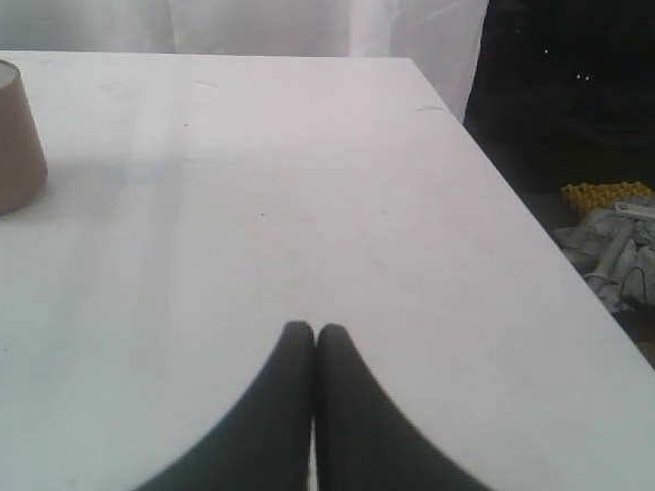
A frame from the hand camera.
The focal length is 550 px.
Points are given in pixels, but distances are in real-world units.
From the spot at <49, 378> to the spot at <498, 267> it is 287 millimetres.
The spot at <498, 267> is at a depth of 388 millimetres.
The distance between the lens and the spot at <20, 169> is 396 millimetres.
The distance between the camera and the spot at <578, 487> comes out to 266 millimetres.
